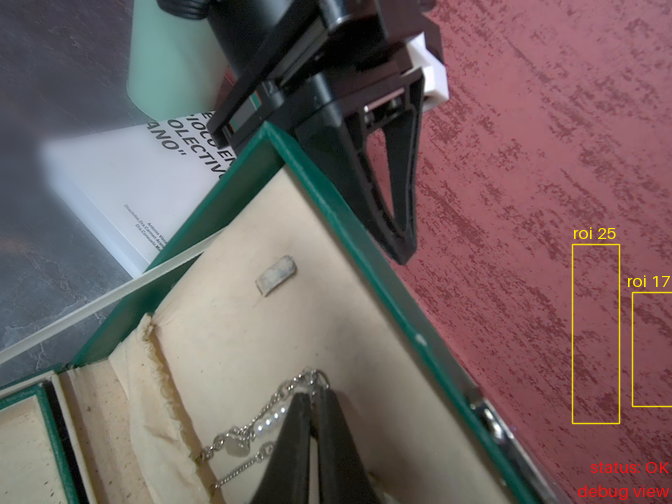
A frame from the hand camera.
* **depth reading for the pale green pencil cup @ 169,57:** 281 millimetres.
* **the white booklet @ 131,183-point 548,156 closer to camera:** The white booklet @ 131,183.
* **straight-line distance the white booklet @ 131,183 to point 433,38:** 248 millimetres.
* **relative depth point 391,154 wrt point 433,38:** -36 millimetres.
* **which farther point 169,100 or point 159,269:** Point 169,100.
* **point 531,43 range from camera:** 299 millimetres.
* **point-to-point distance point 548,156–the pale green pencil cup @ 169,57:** 420 millimetres.
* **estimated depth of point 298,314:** 107 millimetres.
